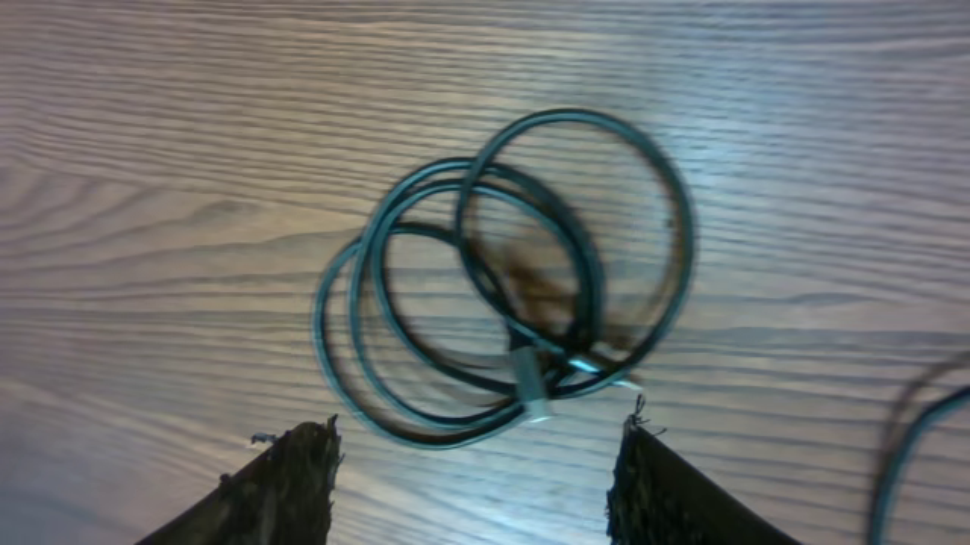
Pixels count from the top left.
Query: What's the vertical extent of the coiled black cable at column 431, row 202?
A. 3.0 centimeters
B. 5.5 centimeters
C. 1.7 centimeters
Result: C.
